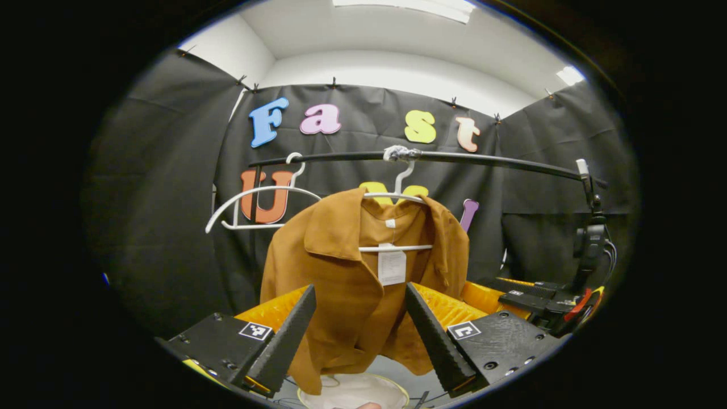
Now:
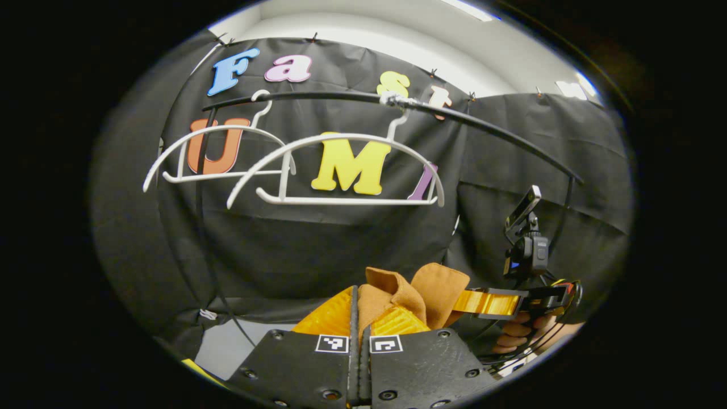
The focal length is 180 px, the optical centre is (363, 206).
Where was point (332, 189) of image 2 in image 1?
hidden
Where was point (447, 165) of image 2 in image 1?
[488, 197]
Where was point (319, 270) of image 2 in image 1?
hidden
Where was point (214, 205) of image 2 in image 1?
[266, 246]
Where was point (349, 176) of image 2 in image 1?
hidden
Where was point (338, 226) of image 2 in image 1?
hidden
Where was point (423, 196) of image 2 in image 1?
[468, 233]
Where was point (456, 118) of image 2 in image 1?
[459, 160]
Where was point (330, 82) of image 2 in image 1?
[360, 130]
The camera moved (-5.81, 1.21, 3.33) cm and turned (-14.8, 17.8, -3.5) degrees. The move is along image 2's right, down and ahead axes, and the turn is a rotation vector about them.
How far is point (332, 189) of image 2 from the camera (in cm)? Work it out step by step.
Same point in image 1: hidden, so can't triangulate
Estimated depth ≈ 71.1 cm
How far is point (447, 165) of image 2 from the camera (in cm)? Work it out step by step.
Same point in image 1: (488, 197)
Lens distortion: too large to triangulate
Estimated depth ≈ 86.9 cm
